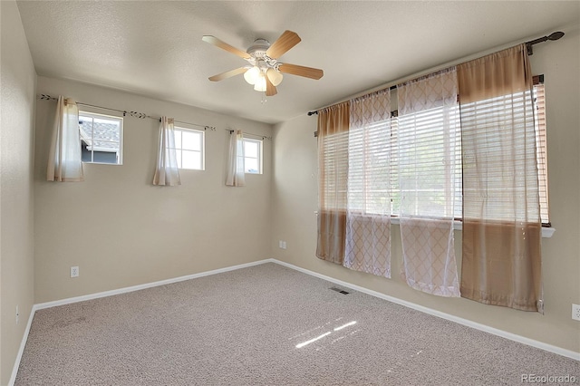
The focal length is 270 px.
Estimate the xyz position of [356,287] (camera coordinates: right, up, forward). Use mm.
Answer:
(883, -1255, 3521)

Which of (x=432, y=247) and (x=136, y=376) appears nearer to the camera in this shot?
(x=136, y=376)

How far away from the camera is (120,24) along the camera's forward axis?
2061mm

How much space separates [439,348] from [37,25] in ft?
13.5

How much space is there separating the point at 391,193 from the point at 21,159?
3.45 m

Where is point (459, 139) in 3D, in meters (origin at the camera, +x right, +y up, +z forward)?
(1.60, 0.51, 2.52)

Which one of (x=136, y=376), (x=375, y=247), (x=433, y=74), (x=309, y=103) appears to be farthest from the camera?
(x=309, y=103)

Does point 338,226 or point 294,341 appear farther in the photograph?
point 338,226

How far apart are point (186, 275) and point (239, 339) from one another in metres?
1.98

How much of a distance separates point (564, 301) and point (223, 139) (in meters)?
4.29

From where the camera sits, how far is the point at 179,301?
3.12 metres

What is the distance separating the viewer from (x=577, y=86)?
6.63 ft

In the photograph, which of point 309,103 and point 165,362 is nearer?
point 165,362

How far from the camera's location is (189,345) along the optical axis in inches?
86.6

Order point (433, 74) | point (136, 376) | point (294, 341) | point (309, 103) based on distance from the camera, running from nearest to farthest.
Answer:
point (136, 376)
point (294, 341)
point (433, 74)
point (309, 103)

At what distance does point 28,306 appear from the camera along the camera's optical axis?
8.25 feet

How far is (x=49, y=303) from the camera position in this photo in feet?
9.64

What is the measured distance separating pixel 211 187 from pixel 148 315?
201 cm

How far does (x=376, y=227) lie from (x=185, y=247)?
107 inches

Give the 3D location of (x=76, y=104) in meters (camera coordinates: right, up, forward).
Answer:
(-2.45, 1.02, 3.06)

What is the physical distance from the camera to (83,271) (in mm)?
3146

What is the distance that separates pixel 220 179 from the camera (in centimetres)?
431

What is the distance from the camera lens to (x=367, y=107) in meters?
3.31
